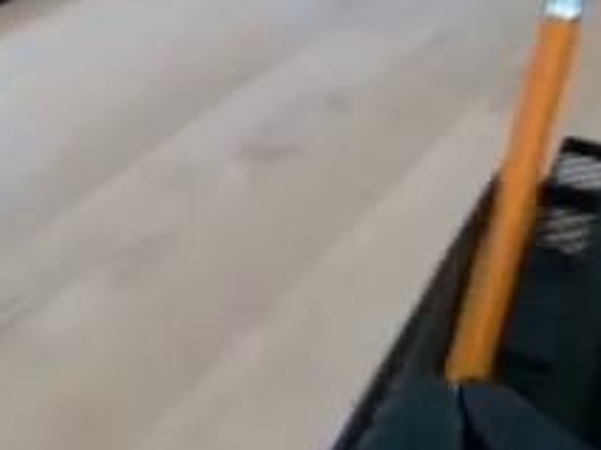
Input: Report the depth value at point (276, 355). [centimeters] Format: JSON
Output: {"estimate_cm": 28}
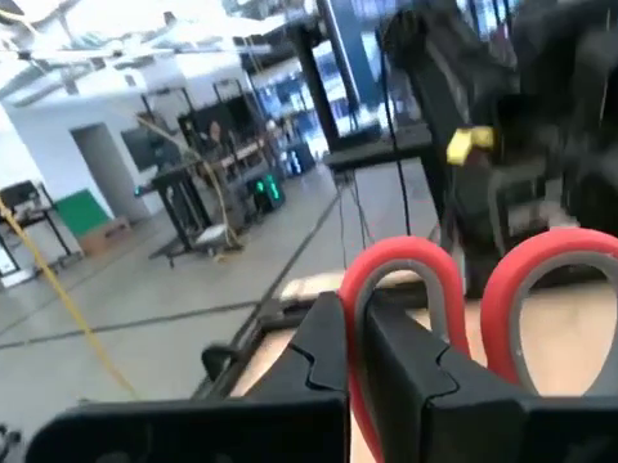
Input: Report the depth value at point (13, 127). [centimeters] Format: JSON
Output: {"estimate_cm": 533}
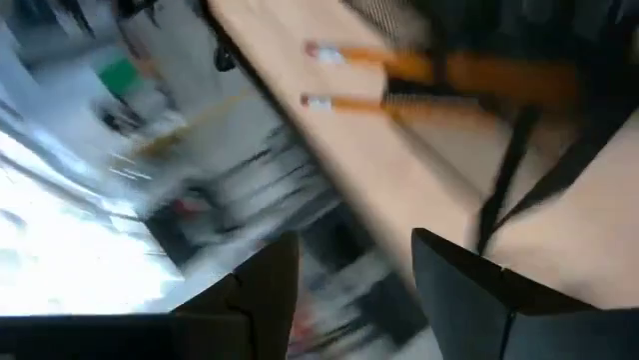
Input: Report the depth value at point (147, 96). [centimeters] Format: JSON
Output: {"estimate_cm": 371}
